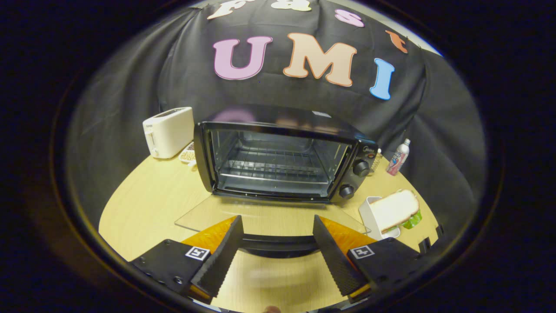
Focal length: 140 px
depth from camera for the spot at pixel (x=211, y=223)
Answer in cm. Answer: About 22.4 centimetres.
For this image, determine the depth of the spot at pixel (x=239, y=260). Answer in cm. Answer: 17.2 centimetres or so.
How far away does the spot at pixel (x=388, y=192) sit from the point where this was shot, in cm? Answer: I'd estimate 37.6 centimetres.
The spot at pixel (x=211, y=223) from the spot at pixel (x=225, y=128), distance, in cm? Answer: Looks like 20.0 centimetres.
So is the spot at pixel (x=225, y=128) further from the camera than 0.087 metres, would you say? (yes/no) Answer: yes
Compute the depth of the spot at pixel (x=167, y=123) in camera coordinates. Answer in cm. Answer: Depth: 32.1 centimetres.
